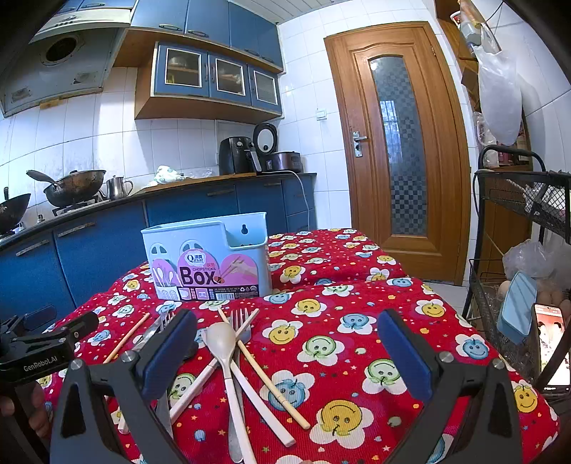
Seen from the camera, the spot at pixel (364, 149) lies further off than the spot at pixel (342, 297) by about 1.0 m.
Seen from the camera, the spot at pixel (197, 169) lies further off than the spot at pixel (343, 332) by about 1.2 m.
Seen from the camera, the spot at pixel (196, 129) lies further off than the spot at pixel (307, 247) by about 0.8 m.
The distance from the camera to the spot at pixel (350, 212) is 1.5 m.
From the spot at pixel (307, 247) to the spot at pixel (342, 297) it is 0.2 m.
